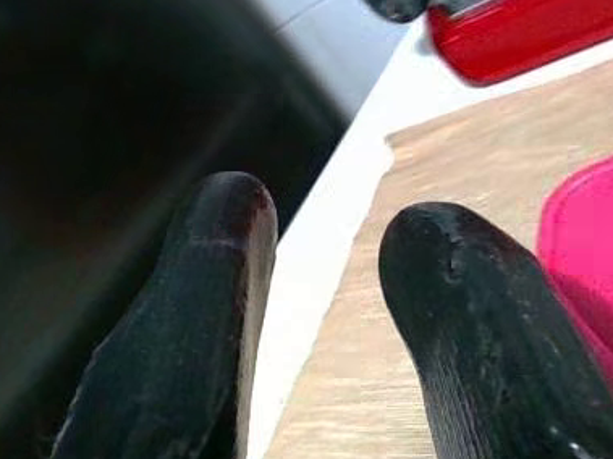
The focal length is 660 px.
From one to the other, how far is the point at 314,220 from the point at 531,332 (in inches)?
12.50

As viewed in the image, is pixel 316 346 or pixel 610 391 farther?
pixel 316 346

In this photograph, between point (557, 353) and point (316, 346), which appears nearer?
point (557, 353)

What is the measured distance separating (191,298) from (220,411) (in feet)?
0.04

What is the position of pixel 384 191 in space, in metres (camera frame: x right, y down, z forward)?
(0.041, -0.021, 0.347)

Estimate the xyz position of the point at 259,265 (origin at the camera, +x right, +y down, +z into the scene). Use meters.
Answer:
(-0.006, 0.004, 0.083)

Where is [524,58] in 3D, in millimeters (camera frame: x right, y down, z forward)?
(114, -89, 338)

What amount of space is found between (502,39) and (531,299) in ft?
0.99

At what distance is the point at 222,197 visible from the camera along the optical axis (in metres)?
0.09

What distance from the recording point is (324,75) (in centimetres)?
66.9

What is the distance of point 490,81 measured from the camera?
357mm

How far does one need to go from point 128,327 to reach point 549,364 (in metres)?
0.04

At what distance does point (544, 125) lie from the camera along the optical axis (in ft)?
0.97

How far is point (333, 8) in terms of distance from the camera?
63.0 centimetres

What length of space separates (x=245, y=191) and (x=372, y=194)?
0.27 m

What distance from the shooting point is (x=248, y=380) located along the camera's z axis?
0.07m

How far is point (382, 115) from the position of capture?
43.0 centimetres

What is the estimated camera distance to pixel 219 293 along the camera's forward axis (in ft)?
0.21

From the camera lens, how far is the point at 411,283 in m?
0.09
